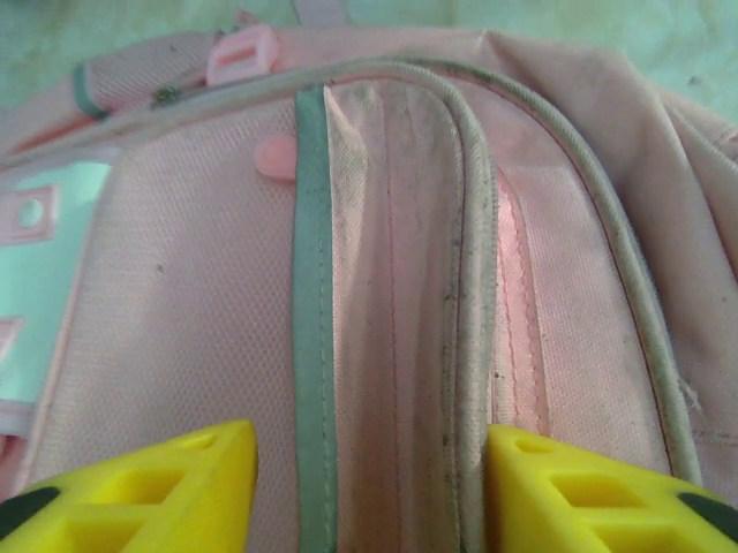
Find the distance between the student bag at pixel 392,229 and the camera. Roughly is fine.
5 inches
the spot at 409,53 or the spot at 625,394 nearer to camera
The spot at 625,394
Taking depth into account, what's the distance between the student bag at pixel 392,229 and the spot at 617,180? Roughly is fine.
3 inches
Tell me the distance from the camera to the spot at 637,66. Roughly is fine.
7 inches
